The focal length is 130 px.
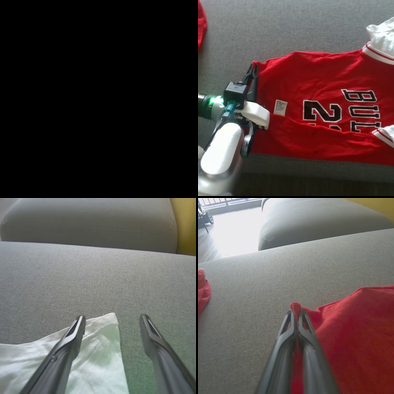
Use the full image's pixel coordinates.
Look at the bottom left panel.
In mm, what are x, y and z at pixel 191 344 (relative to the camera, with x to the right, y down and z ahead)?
(114, 59, 155)

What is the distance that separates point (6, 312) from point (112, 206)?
1.418 ft

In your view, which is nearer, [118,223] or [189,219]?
[189,219]

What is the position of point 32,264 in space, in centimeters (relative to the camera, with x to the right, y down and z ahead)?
(-12.1, -5.9, 26.4)

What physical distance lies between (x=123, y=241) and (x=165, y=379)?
0.395 meters

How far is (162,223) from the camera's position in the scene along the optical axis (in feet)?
1.303

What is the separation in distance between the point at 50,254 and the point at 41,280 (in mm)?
76

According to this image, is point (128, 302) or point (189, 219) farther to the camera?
point (189, 219)

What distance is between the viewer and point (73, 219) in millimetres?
416

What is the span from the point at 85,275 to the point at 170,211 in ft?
1.347

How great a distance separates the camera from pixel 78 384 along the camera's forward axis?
136 millimetres

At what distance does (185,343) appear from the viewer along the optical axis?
6.15 inches

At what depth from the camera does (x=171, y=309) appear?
0.612 ft

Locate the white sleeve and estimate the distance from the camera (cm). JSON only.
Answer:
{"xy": [98, 361], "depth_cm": 14.9}

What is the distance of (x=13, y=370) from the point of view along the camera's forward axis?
0.141 m

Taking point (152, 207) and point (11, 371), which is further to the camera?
point (152, 207)

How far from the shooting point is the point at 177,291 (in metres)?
0.207

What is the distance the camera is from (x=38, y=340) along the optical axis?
0.168 meters
